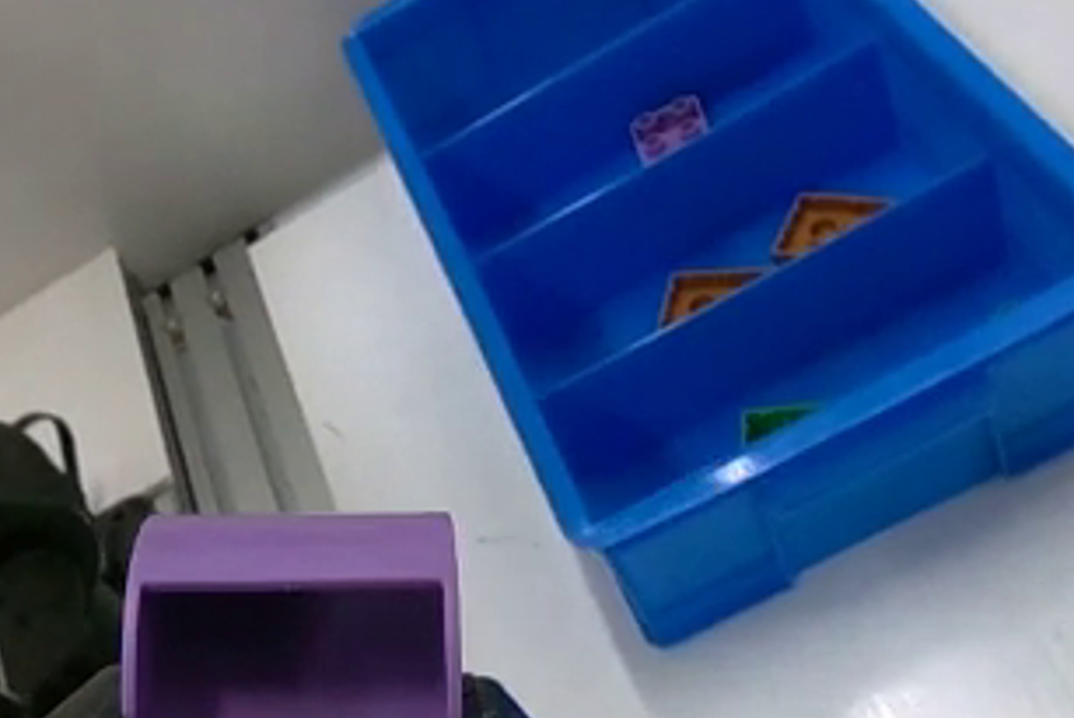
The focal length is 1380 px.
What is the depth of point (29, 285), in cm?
79.8
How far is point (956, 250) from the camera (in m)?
0.504
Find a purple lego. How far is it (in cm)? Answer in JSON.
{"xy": [295, 642], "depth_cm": 14.1}
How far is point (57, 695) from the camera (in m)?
0.545
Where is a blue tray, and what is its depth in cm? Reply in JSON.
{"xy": [792, 33], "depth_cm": 61.2}
